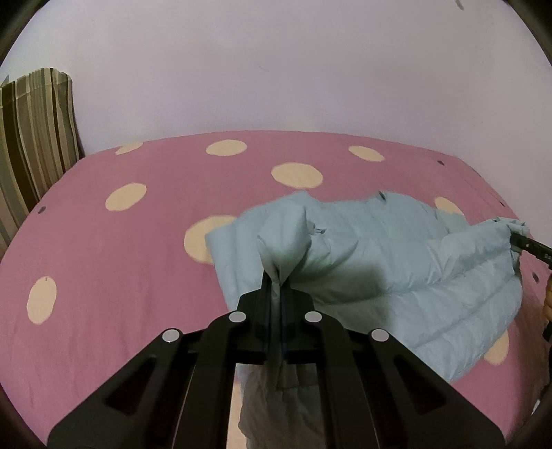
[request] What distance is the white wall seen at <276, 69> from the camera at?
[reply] 53.2 cm
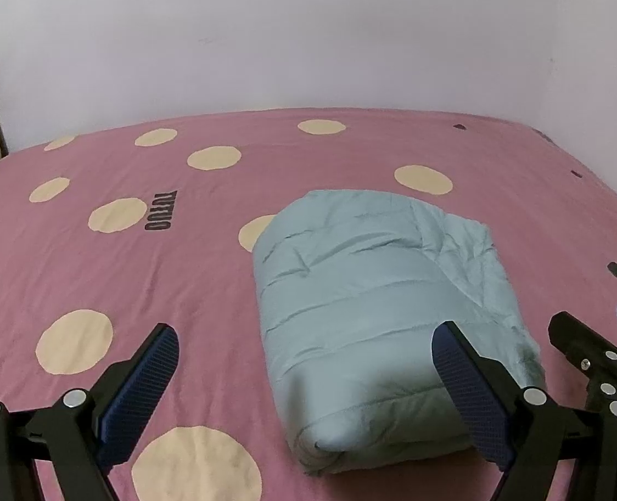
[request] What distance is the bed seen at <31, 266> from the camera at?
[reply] 38.4 cm
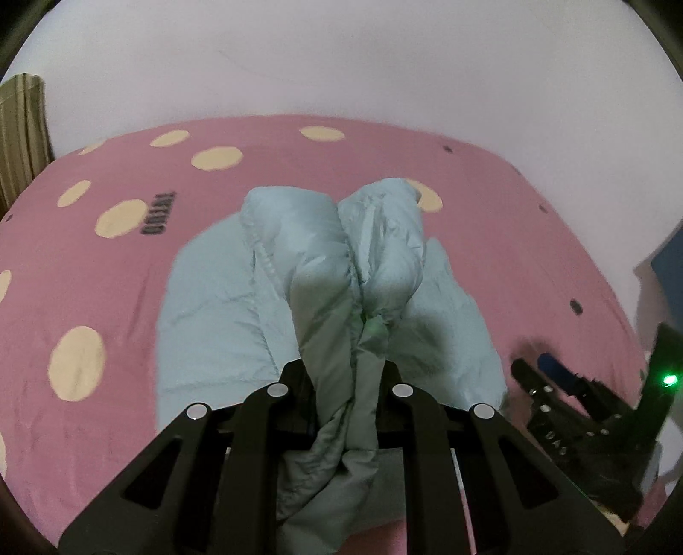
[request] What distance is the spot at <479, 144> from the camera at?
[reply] 81.8 cm
